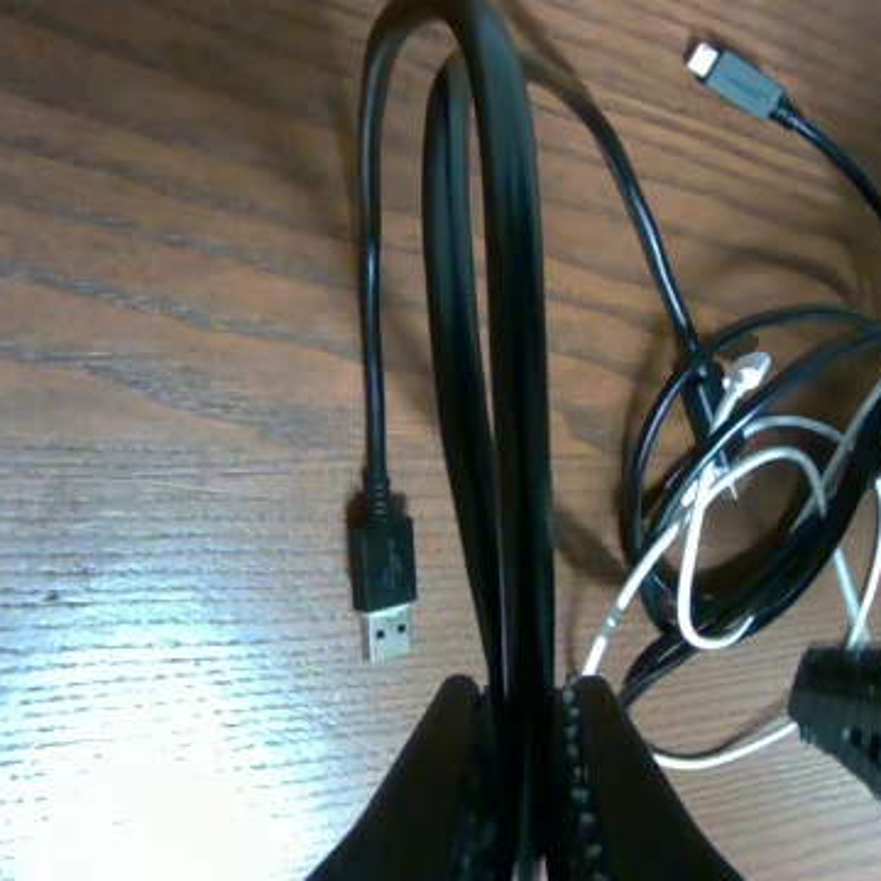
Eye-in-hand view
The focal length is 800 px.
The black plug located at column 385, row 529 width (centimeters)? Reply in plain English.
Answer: The width of the black plug located at column 385, row 529 is 1.5 centimeters.
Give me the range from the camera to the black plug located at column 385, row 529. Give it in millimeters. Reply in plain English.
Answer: The depth of the black plug located at column 385, row 529 is 191 millimeters.
